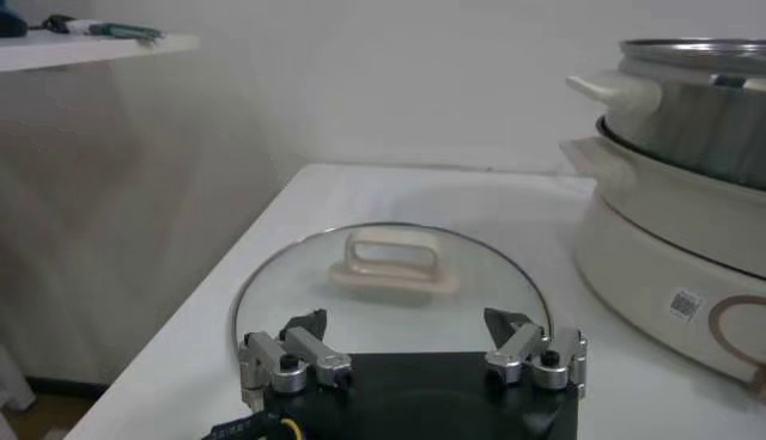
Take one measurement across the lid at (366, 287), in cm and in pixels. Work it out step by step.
Physical span ≈ 28.3 cm
Endpoints: (243, 287), (535, 287)
Span in the image = 535 - 243 = 292 px
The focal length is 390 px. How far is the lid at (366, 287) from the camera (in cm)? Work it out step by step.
Depth = focal length · physical span / span in the image = 390 · 28.3 / 292 = 37.8 cm
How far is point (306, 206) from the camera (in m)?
0.544
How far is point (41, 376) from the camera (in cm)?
108.8
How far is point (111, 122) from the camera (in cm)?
71.7
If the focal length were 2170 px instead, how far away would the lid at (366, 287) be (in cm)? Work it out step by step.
Depth = focal length · physical span / span in the image = 2170 · 28.3 / 292 = 210.3 cm
